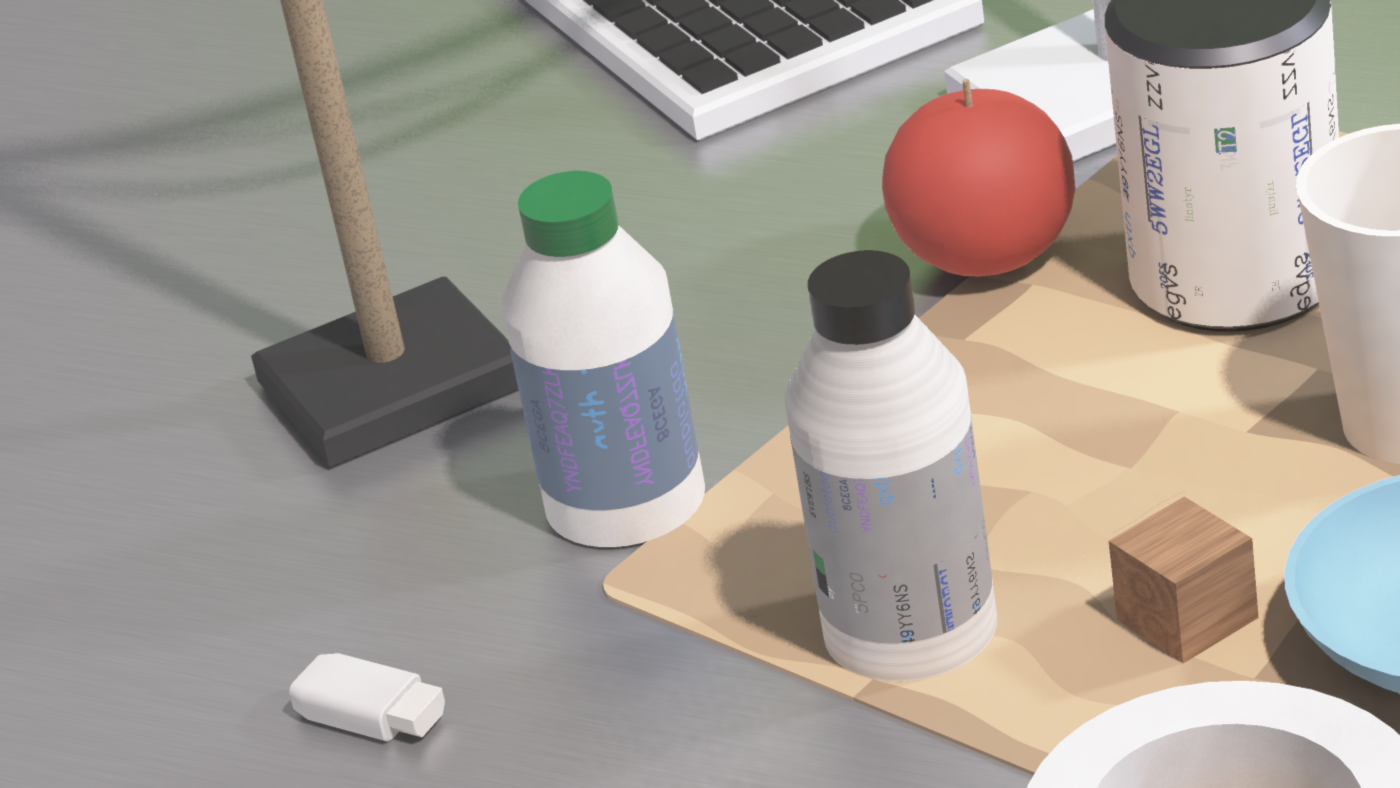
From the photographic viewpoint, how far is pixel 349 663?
3.727ft

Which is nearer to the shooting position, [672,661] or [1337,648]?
[1337,648]

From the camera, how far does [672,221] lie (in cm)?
134.8

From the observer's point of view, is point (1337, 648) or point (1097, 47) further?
point (1097, 47)

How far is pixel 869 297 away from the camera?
3.434ft

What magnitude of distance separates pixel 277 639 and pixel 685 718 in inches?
5.80

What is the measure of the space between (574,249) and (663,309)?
3.8 centimetres

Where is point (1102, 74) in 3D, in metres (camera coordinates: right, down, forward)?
(0.150, -0.119, 1.360)

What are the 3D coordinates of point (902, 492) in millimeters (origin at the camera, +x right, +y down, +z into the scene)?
(59, 29, 1066)

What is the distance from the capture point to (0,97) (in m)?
1.51

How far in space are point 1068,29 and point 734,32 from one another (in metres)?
0.13

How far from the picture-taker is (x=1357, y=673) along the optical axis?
1050mm

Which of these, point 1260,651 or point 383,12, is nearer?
point 1260,651

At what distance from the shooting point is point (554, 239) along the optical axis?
1132 mm

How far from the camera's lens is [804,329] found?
1.28m

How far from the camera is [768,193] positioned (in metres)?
1.35

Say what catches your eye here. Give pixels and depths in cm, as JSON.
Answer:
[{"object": "block", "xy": [1184, 579], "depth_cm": 107.8}, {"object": "bottle", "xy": [599, 369], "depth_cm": 114.5}]

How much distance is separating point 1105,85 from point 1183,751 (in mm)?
384
